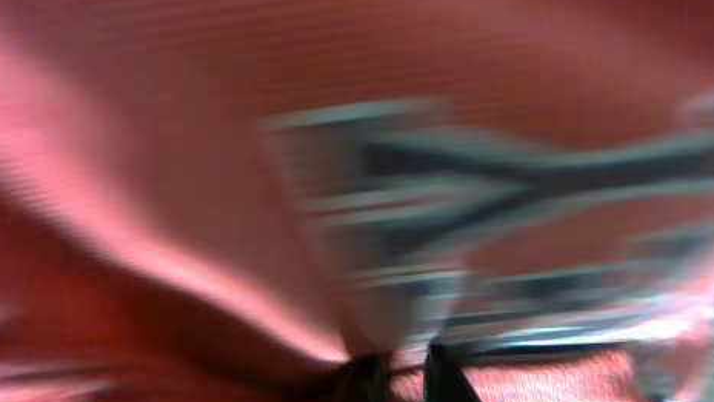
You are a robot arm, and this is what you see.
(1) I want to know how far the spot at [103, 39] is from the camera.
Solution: approximately 0.099 meters
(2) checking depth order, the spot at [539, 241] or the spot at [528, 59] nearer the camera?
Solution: the spot at [528, 59]
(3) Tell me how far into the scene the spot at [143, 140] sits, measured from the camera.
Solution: approximately 0.111 meters
